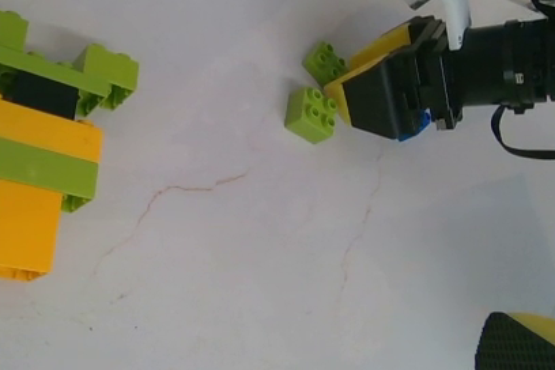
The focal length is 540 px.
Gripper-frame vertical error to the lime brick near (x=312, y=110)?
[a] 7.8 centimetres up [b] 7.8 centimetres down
b
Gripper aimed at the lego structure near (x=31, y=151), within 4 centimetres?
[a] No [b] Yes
a
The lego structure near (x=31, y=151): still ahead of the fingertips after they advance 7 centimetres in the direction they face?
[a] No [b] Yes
b
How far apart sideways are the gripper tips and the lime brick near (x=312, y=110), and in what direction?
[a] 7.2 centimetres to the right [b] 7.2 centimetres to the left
a
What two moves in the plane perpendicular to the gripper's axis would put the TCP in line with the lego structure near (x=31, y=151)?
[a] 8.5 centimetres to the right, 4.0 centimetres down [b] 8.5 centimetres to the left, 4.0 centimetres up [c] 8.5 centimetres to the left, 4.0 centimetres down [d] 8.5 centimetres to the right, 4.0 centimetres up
c
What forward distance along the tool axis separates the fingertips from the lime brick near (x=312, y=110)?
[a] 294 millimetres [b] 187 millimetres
a
